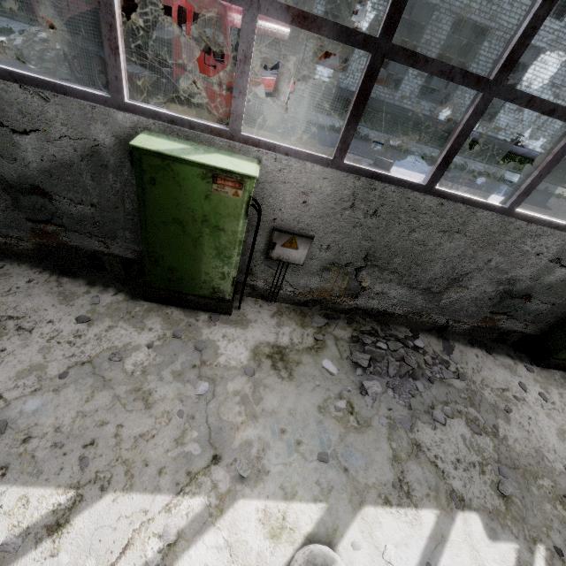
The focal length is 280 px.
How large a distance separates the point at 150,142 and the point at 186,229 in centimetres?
104

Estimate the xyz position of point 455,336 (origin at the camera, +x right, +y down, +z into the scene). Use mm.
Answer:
(3627, 1123, 5938)

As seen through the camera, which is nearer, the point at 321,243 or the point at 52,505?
the point at 52,505

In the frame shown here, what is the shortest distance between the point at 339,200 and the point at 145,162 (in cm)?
242

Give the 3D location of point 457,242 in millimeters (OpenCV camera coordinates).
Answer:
(2695, -621, 4367)

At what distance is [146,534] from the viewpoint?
2719 mm

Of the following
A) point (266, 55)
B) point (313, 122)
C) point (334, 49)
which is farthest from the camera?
point (334, 49)

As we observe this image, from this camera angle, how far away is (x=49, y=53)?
11.2 metres

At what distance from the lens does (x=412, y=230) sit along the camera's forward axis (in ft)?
13.8

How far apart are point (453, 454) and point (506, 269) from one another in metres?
3.05

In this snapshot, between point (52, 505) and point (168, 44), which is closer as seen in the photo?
point (52, 505)

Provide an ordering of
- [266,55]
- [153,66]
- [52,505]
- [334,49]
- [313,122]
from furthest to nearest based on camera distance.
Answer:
[334,49], [266,55], [313,122], [153,66], [52,505]

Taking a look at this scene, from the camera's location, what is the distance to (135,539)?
268cm

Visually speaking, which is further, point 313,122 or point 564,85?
point 564,85

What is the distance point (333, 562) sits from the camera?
2.74 metres

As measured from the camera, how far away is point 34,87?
3045 millimetres

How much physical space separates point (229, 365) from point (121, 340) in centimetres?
156

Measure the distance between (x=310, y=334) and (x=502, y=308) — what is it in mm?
3758

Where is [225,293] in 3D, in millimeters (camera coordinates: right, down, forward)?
(-918, 161, 4484)

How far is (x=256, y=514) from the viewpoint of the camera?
3.04 metres

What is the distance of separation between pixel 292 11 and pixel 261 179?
5.34 ft

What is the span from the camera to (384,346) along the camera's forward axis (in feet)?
16.1

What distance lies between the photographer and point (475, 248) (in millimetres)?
4434
